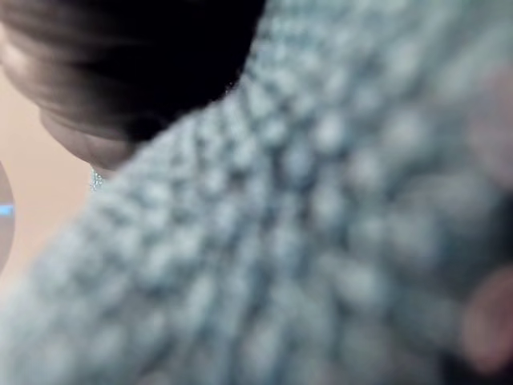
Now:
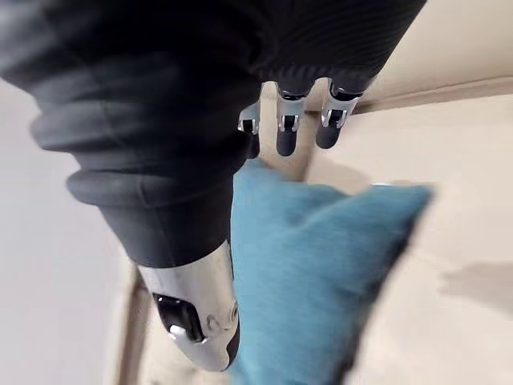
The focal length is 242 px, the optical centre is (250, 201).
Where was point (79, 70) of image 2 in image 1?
on the gripper
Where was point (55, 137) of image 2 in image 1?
moved
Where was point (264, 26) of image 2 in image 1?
moved
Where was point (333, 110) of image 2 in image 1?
out of view
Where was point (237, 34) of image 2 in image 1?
moved
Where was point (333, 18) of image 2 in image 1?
moved
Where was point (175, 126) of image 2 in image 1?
moved
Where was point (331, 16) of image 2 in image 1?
moved
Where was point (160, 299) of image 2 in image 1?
on the gripper
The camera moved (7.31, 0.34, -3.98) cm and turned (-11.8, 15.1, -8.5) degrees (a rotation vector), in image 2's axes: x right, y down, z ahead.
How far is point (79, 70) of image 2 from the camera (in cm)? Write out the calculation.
Same point in image 1: it moves with the camera, so can't triangulate
Depth by eye: about 4.2 cm
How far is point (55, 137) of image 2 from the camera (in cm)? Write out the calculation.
Same point in image 1: it moved, so can't triangulate
Depth by eye: about 5.4 cm
